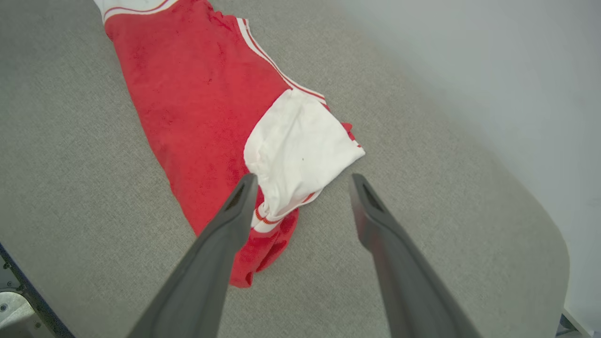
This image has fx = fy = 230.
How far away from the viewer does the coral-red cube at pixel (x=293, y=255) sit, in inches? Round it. can't see any coral-red cube
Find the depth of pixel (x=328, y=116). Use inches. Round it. 10
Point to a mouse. not in the image
